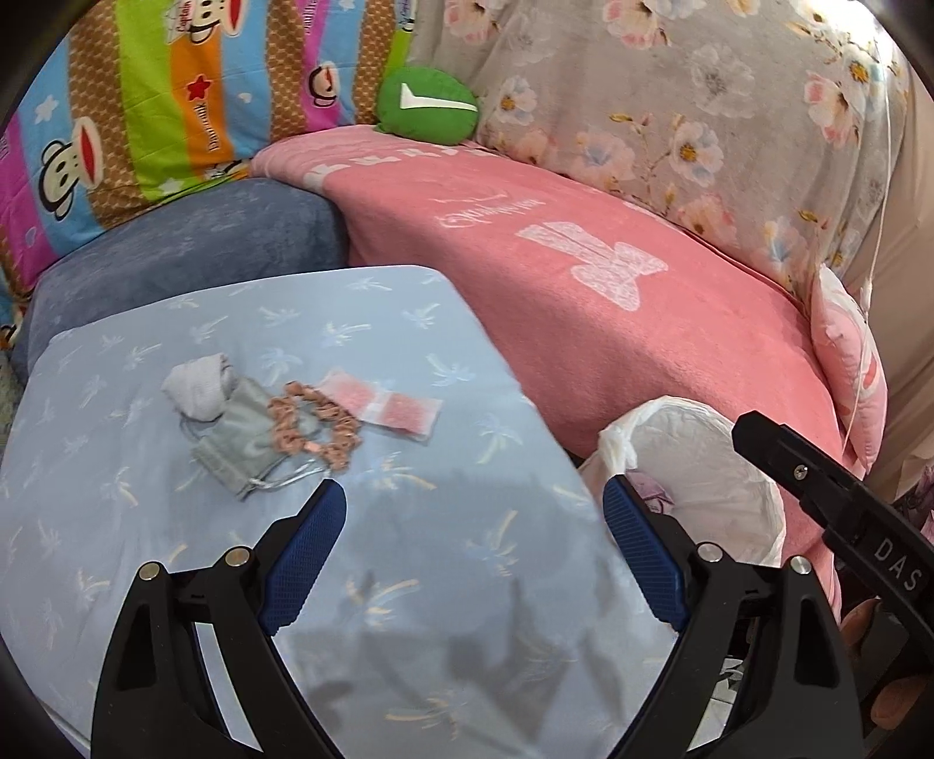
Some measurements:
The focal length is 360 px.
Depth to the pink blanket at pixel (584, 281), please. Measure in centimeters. 44.5cm
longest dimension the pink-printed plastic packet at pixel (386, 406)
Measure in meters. 0.101m
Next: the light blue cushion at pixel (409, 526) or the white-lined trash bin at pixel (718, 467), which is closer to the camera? the light blue cushion
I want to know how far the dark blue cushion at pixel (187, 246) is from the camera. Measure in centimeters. 45.4cm
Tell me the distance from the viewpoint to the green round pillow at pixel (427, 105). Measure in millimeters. 900mm
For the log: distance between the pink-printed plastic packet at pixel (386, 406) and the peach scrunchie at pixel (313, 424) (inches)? 2.4in
